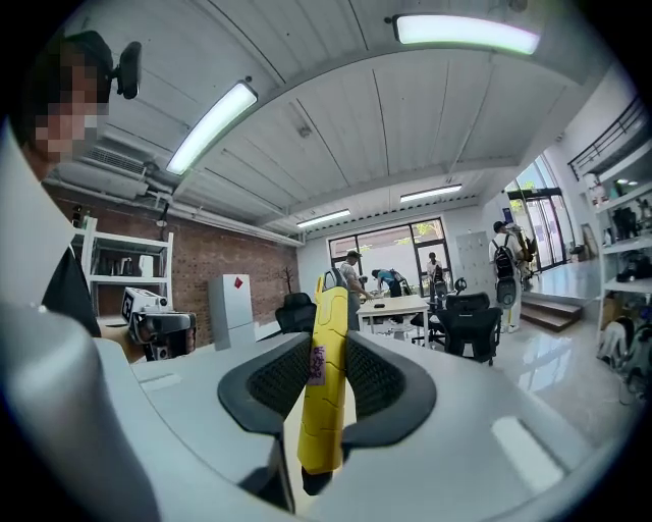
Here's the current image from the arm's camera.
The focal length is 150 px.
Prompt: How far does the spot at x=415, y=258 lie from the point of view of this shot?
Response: Its depth is about 4098 millimeters.

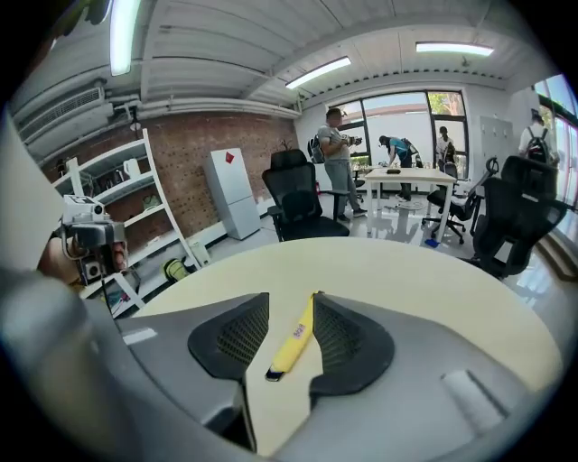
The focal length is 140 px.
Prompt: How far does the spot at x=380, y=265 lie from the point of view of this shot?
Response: Its depth is about 287 millimeters.

